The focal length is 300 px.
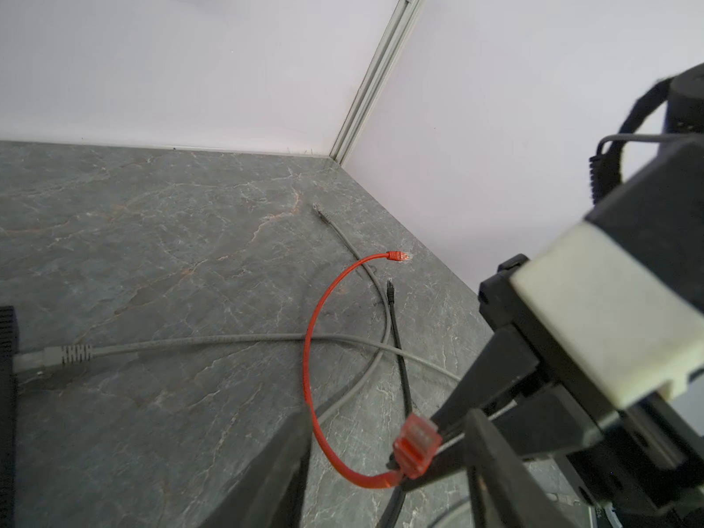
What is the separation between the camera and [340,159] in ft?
2.62

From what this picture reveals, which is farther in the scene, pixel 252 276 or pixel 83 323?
pixel 252 276

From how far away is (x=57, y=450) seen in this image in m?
0.20

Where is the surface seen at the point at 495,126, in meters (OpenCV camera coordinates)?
(0.303, -0.270, 0.593)

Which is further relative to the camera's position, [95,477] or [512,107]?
[512,107]

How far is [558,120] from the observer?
53.2 centimetres

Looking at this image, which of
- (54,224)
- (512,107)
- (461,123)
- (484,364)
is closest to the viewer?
(484,364)

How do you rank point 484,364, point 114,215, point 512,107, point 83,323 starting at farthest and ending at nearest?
point 512,107, point 114,215, point 83,323, point 484,364

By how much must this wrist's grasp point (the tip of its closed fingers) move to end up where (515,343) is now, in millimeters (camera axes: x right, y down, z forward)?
(61, -18, 27)

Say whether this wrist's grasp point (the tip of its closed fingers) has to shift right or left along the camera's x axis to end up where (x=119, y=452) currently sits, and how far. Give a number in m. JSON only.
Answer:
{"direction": "left", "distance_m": 0.154}

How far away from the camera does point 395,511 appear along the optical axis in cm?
24.7

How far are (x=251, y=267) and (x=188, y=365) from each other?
13.1 centimetres

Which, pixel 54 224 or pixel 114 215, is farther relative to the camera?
pixel 114 215

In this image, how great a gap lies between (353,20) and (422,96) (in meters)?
0.20

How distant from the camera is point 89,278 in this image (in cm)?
27.3

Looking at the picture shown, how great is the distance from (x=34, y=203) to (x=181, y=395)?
219 mm

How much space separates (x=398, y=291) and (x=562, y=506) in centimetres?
32.1

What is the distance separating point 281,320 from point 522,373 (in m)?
0.26

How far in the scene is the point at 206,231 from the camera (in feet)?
1.22

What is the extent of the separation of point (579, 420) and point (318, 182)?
0.57 m

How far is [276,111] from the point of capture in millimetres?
584

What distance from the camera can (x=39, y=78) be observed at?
34.3 cm

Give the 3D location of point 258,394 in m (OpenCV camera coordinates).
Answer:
(-0.078, 0.105, 0.268)

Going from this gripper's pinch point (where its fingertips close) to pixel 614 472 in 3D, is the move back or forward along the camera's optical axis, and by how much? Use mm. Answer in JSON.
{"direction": "forward", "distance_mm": 19}

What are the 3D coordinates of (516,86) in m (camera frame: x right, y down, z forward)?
(0.329, -0.332, 0.556)

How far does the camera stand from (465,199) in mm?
657

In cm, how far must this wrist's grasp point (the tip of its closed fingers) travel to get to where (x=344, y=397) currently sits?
21.8
